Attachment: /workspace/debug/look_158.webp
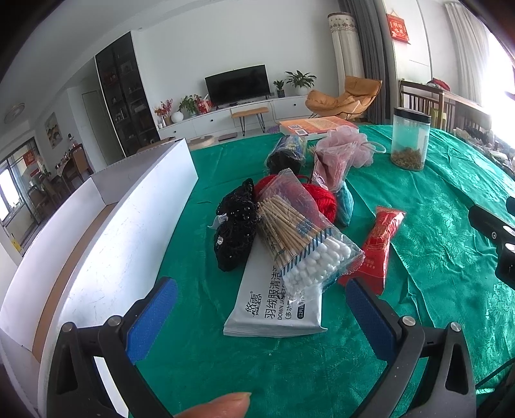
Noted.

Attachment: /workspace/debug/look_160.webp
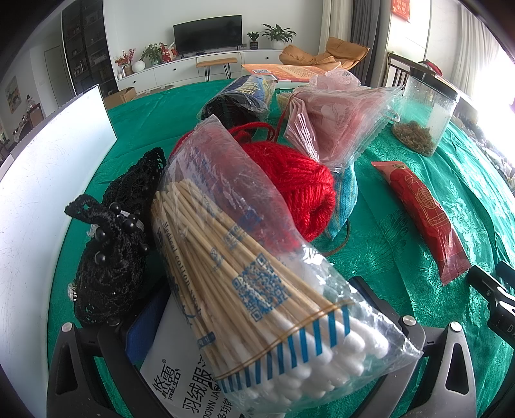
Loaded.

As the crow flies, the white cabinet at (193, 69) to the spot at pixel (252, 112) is 260.5 centimetres.
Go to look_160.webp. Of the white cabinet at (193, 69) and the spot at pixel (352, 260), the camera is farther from the white cabinet at (193, 69).
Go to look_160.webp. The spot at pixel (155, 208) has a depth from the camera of 8.8 centimetres.
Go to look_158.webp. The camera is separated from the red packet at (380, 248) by 16.7 centimetres.
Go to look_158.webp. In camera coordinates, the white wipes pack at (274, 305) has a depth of 15.8 centimetres.
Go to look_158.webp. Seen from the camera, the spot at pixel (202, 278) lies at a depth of 21.3 centimetres.
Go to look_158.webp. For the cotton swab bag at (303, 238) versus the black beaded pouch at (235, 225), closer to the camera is the cotton swab bag.
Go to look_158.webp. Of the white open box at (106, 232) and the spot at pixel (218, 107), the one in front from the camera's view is the white open box at (106, 232).
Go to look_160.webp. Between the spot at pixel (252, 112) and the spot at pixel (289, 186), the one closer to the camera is the spot at pixel (289, 186).
